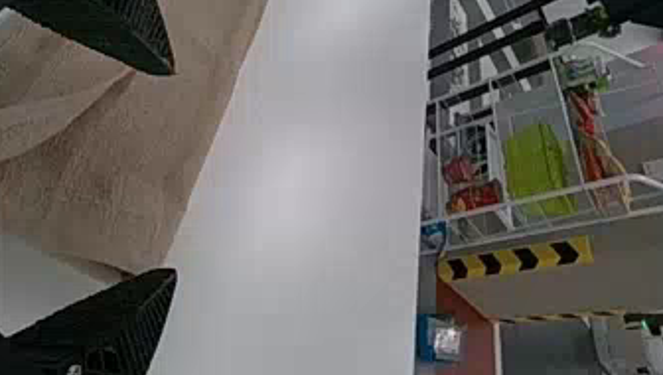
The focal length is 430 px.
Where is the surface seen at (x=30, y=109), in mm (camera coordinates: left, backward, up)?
(175, -249, 46)

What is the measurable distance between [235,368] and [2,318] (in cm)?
16.1

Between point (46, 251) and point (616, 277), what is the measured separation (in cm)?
252.5

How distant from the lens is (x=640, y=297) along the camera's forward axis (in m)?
2.273

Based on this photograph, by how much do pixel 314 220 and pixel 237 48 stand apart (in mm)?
189

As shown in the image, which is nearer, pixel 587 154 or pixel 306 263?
pixel 306 263

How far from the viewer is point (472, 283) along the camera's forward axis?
2.448 meters

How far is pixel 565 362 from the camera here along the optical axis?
419.1 centimetres

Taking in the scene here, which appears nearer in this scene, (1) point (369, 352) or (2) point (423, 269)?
(1) point (369, 352)

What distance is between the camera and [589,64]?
1.775 meters

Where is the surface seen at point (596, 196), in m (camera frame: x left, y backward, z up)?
(-0.963, -1.529, -0.032)

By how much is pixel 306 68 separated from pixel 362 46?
169 millimetres

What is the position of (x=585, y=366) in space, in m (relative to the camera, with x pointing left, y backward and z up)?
(-2.849, -4.802, -2.006)

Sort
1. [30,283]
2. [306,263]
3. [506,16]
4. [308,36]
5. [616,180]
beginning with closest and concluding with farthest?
[30,283] < [306,263] < [308,36] < [616,180] < [506,16]

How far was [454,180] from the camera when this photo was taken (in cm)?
187.4

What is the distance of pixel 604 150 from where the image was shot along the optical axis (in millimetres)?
1483

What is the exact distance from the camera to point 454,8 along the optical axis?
444.0 centimetres

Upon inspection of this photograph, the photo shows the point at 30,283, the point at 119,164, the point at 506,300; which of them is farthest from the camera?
the point at 506,300

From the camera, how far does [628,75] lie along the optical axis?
6.622 feet

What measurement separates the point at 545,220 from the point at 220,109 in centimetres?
179.8

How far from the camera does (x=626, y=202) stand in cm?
149.3

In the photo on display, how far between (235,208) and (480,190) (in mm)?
1609

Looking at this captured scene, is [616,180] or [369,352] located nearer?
[369,352]
